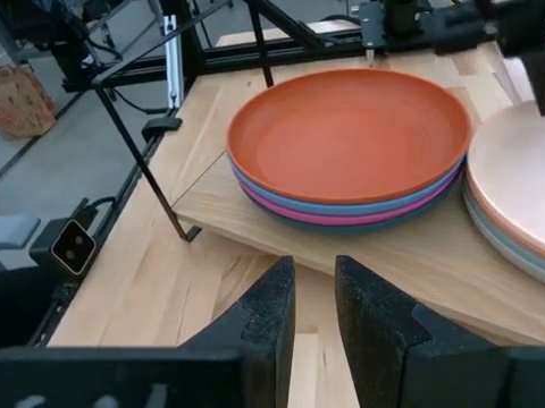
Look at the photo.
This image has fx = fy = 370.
The distance between the camera and the spot at pixel x=446, y=73 comes out to 20.5 in.
The spot at pixel x=472, y=317 sits 9.1 in from the camera.
Of the spot at pixel x=509, y=83 and the spot at pixel x=394, y=304, the one sitting further away is the spot at pixel x=509, y=83.
Along the camera's viewing axis, the spot at pixel x=300, y=338 is 11.4 in out.
Of the spot at pixel x=497, y=240 and the spot at pixel x=199, y=124, the camera is closer to the spot at pixel x=497, y=240.
The distance separating the spot at pixel x=394, y=304 and the spot at pixel x=446, y=73 is roughly 21.4 in.
